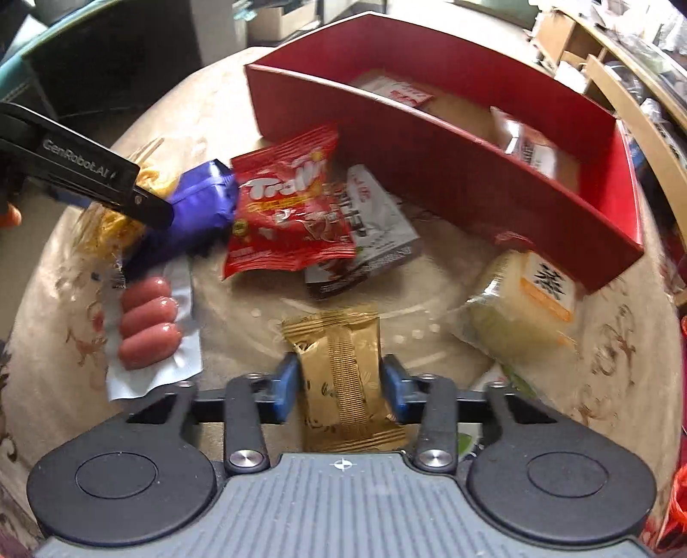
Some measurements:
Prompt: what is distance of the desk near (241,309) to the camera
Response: 175 mm

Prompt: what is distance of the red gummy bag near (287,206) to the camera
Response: 174 mm

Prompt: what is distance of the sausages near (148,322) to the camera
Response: 155 mm

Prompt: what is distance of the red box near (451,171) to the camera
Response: 168 mm

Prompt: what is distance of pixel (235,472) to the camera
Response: 53 mm

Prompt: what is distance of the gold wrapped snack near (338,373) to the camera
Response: 128 mm

